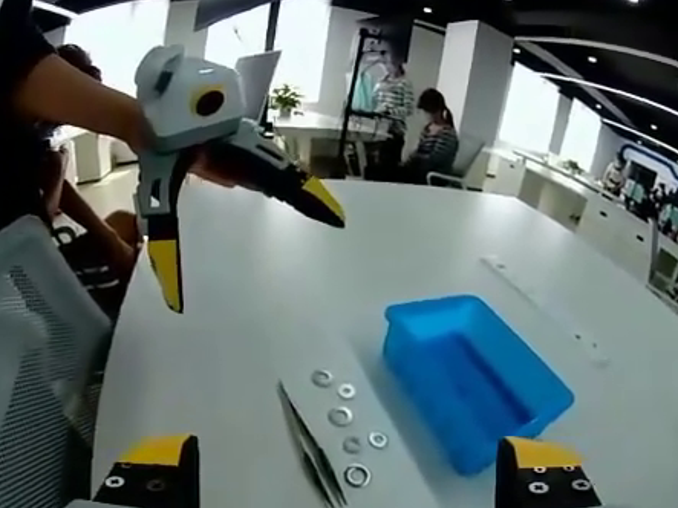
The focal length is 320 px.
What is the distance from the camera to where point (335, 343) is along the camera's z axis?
12.42 inches

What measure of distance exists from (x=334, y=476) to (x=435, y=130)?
225.7cm

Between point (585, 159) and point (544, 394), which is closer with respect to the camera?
point (544, 394)

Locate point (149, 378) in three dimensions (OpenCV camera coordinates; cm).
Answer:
(-17.2, 10.5, 23.7)

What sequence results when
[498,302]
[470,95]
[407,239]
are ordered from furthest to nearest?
[470,95] > [407,239] > [498,302]

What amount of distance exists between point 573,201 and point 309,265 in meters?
3.499

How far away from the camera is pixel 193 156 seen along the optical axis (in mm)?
247

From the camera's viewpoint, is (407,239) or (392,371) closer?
(392,371)

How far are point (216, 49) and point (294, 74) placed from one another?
1.090 metres

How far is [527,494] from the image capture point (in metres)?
0.059

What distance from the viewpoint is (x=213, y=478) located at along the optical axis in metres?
0.172

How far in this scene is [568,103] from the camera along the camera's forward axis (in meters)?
4.396

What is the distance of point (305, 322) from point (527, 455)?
0.918 ft

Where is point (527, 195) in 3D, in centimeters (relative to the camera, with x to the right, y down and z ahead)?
(183.5, -63.6, 277.5)

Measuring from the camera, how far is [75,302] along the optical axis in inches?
9.64

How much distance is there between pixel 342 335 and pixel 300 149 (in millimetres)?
3090

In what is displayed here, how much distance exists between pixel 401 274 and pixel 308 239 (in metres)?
0.162

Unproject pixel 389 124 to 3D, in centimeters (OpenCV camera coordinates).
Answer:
(38.3, -102.4, 237.8)

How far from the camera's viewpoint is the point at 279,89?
9.612 feet

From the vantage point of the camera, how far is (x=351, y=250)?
19.83 inches

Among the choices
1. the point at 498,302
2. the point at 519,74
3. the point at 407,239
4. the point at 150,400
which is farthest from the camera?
the point at 519,74

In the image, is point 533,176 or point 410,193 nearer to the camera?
point 410,193

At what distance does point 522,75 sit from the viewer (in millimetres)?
4026
